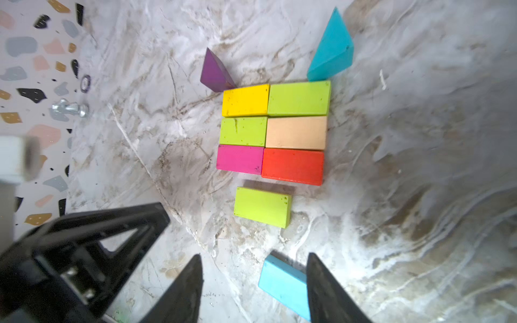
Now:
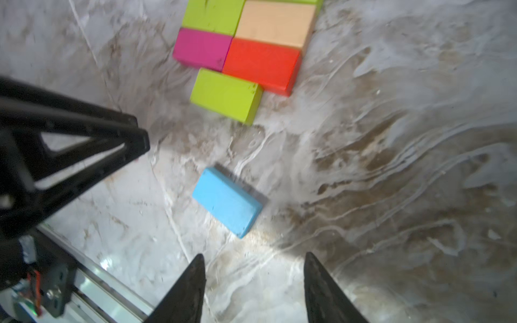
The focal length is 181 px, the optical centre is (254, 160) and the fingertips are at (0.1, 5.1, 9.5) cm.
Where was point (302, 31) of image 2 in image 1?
[321, 137]
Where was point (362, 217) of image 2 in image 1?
[422, 286]
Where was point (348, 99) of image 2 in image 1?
[374, 180]
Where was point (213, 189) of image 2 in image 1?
[276, 277]
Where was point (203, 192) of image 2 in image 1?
[268, 282]
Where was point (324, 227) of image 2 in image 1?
[388, 300]
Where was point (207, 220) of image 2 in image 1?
[275, 304]
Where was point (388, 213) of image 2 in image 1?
[446, 279]
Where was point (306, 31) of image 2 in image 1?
[324, 137]
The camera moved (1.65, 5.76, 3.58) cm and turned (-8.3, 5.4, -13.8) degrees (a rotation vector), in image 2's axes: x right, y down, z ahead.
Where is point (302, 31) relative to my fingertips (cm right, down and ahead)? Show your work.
Same point in image 1: (321, 137)
Lens distortion: small, but non-square pixels can throw off triangulation
Depth ≈ 13.3 cm
Right of the camera ≈ 3.5 cm
Down from the camera ≈ -8.8 cm
From the fingertips = (right, down, depth) - fingertips = (3.5, -8.8, 13.3) - (0.1, 5.1, 9.5) = (3.4, -13.9, 3.8) cm
Between the fingers? no
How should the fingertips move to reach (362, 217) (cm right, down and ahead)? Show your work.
Same point in image 1: (422, 286)
Lens distortion: small, but non-square pixels can throw off triangulation
Depth ≈ 12.7 cm
Right of the camera ≈ 7.6 cm
Down from the camera ≈ 3.7 cm
From the fingertips = (right, down, depth) - fingertips = (7.6, 3.7, 12.7) - (0.1, 5.1, 9.5) = (7.5, -1.4, 3.2) cm
Between the fingers? no
